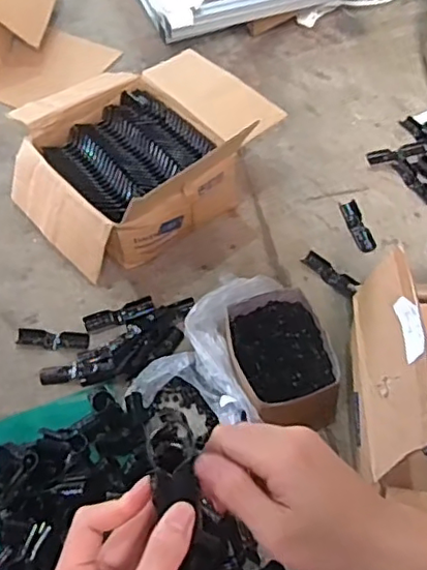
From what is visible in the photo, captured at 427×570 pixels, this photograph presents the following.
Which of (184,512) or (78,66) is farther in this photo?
(78,66)

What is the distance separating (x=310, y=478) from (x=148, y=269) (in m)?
0.839

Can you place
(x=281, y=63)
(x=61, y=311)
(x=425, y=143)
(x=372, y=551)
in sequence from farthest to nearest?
(x=281, y=63), (x=425, y=143), (x=61, y=311), (x=372, y=551)

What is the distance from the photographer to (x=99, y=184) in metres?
1.171

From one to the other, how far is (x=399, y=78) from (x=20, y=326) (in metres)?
1.027

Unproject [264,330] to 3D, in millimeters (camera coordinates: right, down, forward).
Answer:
(83, 77, 1026)

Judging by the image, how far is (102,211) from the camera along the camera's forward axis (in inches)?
42.64

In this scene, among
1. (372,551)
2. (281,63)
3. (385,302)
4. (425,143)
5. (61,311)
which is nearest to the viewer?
(372,551)

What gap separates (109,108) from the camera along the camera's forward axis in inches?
51.16

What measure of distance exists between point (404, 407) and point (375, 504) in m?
0.397

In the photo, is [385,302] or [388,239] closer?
[385,302]

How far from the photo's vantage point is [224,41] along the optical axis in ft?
5.105

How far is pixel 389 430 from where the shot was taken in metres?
0.773

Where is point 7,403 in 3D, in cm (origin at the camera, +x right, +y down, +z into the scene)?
(-34.2, 19.8, 100.8)

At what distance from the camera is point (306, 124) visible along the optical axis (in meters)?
1.409

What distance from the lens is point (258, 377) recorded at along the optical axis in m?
1.001

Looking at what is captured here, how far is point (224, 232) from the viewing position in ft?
3.987

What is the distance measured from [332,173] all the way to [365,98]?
251mm

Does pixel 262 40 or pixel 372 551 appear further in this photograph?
pixel 262 40

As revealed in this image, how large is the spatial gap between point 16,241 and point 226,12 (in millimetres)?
685

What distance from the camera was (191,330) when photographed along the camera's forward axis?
1.006m

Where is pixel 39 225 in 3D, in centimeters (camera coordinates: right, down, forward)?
(-33.9, -11.5, 120.9)

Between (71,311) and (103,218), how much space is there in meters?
0.180
